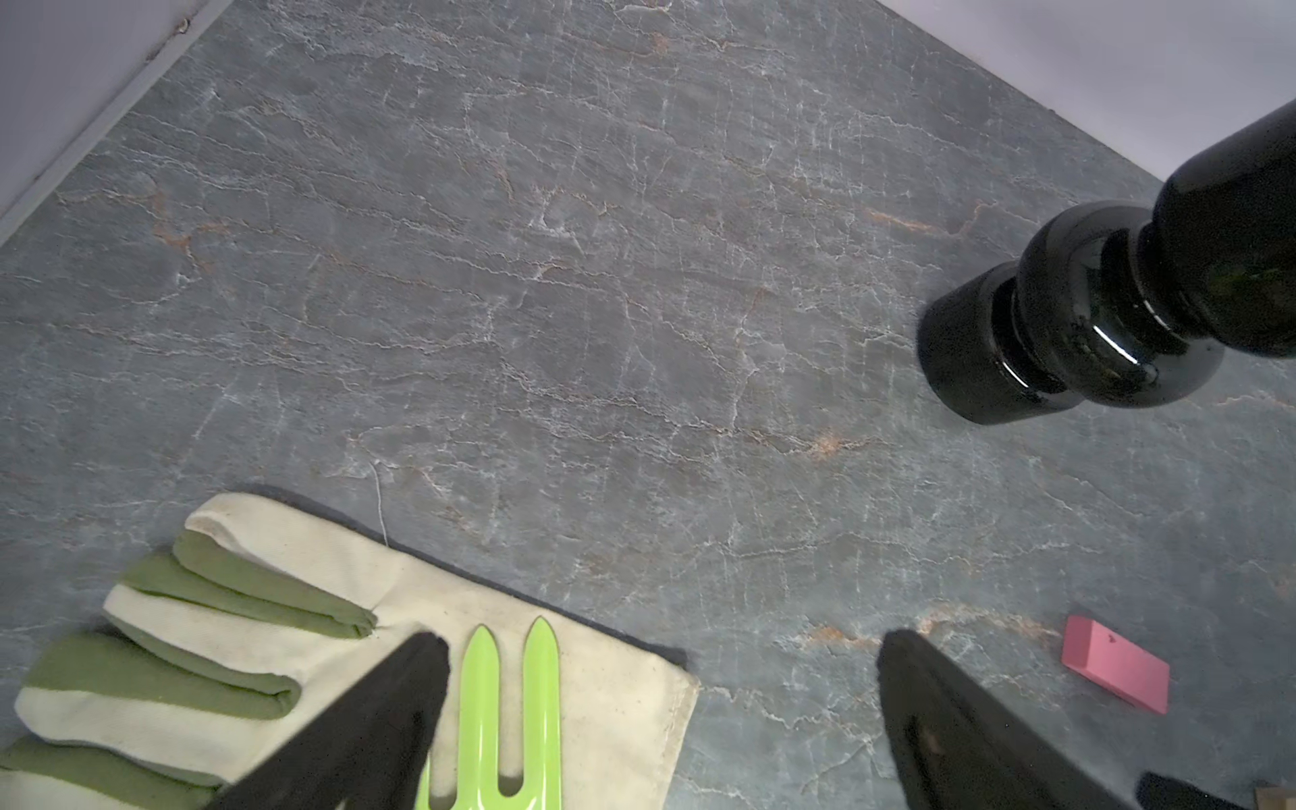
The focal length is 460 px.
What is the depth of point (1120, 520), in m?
0.312
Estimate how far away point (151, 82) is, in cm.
23.8
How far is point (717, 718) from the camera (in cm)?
22.9
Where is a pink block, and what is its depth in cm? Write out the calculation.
Position in the image: (1100, 653)
Opposite edges: (1104, 687), (1130, 642)
Size in pixels = √((1130 − 1104)² + (687 − 642)²) = 52 px
Real size ≈ 3.1 cm
Depth = focal length × real size / size in pixels = 460 × 3.1 / 52 = 27.4 cm
